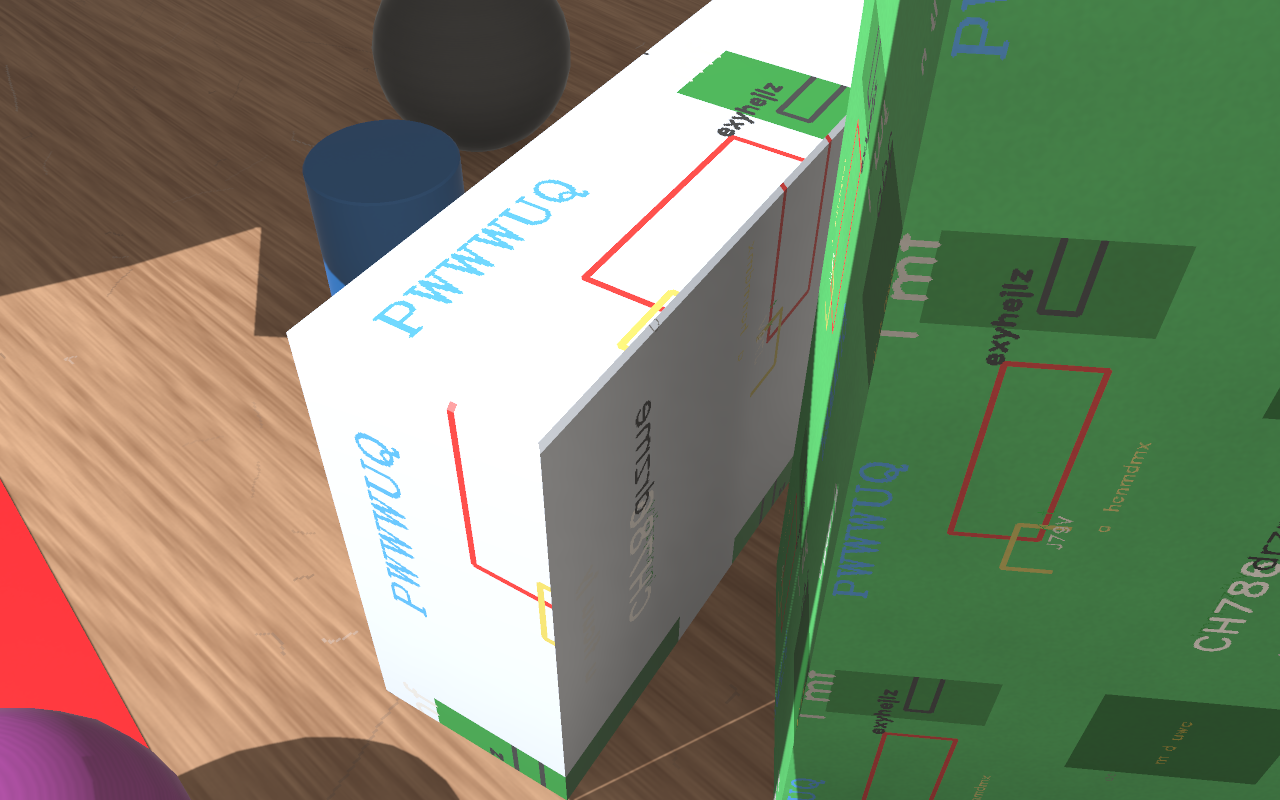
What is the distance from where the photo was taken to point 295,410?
0.859 ft

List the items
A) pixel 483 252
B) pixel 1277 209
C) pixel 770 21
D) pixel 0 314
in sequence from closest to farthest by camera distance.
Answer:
pixel 1277 209, pixel 483 252, pixel 770 21, pixel 0 314

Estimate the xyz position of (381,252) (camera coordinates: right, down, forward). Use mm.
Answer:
(-54, -31, 238)

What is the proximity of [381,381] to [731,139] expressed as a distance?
0.07m

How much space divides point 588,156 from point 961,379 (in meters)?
0.08

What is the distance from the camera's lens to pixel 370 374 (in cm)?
14.2

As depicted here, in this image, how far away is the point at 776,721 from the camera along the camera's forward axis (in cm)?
20.1

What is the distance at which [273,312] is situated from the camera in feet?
0.94

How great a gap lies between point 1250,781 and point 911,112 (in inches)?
4.68

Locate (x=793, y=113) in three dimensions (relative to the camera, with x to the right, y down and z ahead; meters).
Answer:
(0.025, -0.047, 0.186)

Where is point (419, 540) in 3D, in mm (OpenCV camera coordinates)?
(-32, 20, 163)

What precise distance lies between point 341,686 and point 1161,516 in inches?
5.83

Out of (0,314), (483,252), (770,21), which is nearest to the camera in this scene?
(483,252)

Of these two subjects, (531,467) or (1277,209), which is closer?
(1277,209)

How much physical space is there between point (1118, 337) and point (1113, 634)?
0.05 metres

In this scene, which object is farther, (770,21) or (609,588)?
(770,21)

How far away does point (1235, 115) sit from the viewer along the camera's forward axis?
0.297 ft

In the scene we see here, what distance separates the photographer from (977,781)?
169mm

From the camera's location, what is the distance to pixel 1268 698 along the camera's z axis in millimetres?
147

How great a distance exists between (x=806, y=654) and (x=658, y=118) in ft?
0.29

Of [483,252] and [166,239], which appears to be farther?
[166,239]

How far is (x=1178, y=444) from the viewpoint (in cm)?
11.6

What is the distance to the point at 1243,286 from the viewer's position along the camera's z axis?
102 mm
